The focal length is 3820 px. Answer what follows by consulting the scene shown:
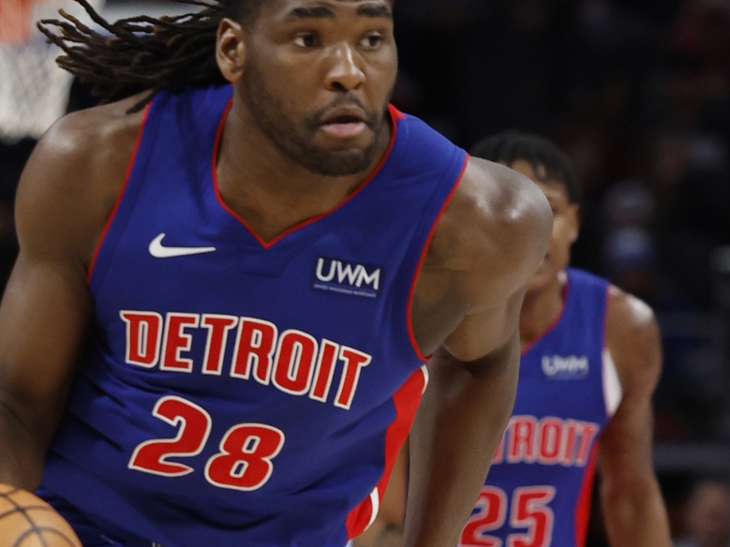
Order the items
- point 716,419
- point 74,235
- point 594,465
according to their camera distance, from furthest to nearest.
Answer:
point 716,419 → point 594,465 → point 74,235

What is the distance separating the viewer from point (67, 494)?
21.7 feet

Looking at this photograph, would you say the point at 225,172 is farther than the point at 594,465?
No

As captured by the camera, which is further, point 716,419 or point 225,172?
point 716,419

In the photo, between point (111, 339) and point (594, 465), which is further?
point (594, 465)

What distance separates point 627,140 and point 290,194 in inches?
724

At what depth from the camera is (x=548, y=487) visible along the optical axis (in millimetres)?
8903

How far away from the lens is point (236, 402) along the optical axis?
21.0 feet

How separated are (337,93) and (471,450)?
111cm

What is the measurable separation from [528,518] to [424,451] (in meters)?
1.74

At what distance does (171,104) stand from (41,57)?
7193 millimetres

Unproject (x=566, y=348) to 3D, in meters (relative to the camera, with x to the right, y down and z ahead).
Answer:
(0.48, 0.18, 9.10)

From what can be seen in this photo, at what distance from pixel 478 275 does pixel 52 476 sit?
32.5 inches

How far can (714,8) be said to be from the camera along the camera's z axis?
86.8 ft

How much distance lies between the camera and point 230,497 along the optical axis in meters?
6.49

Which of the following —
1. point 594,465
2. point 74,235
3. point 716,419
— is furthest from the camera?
point 716,419

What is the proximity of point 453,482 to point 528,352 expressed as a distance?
2.14 meters

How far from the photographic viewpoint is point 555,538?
889 centimetres

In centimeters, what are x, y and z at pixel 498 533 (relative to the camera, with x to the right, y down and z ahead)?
(31, 60, 883)

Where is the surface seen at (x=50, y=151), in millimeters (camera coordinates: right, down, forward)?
(-526, -204, 6368)

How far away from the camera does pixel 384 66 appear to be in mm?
6150

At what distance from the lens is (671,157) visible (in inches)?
933

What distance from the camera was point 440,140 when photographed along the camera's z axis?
6687 mm
